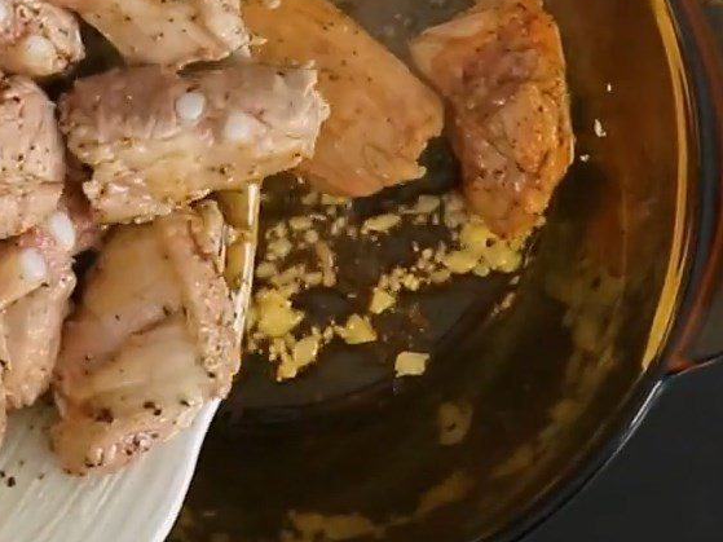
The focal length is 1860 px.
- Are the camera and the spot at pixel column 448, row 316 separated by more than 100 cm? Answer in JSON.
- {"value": false}
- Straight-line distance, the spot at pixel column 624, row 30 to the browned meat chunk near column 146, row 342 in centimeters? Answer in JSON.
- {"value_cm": 13.7}
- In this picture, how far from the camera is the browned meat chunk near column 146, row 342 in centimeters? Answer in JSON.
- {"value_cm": 35.2}
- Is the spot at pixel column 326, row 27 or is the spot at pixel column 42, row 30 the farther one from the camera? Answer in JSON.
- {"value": "spot at pixel column 326, row 27"}
